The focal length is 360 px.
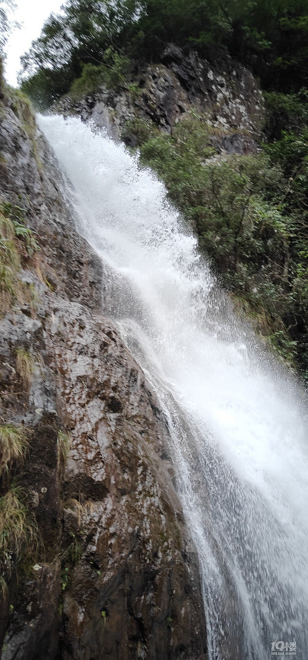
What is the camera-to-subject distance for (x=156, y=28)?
42.0 ft

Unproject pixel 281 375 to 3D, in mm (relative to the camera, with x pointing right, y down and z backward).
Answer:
(2637, 948, -7539)

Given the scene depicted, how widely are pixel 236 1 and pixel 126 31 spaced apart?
4.59m

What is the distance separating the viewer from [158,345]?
619 cm

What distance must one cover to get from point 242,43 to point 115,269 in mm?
14269

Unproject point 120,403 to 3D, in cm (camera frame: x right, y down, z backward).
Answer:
(-34, 75, -372)

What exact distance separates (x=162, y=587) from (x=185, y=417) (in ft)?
6.66

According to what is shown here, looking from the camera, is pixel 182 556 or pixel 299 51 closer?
pixel 182 556

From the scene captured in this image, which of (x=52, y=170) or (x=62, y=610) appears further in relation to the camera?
(x=52, y=170)

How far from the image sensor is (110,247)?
24.9ft

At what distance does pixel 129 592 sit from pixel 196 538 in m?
0.98

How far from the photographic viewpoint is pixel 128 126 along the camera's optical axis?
10.6m

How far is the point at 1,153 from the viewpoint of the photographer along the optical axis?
16.8 feet

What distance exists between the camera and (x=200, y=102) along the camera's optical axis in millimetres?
12938

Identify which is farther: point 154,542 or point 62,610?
point 154,542

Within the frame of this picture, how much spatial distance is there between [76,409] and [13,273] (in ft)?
4.83

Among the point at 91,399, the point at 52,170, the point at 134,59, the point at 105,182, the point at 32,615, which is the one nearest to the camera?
the point at 32,615

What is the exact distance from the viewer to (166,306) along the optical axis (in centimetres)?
697

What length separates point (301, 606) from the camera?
3795 millimetres

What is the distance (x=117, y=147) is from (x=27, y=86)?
735cm

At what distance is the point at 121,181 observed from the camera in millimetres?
9328

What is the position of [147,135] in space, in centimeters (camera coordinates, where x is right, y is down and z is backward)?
(-19, -566, -1058)

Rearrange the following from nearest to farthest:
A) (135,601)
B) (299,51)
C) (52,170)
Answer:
1. (135,601)
2. (52,170)
3. (299,51)
